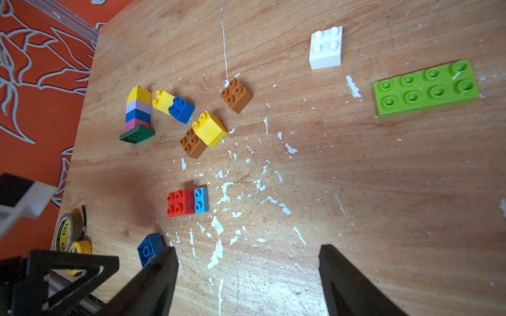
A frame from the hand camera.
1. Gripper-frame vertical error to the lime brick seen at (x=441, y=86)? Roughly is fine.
Up: 7 centimeters.
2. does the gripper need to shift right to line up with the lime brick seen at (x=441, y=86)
Yep.
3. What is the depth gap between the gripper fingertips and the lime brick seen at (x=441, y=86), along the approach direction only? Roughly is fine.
Approx. 9 centimeters.
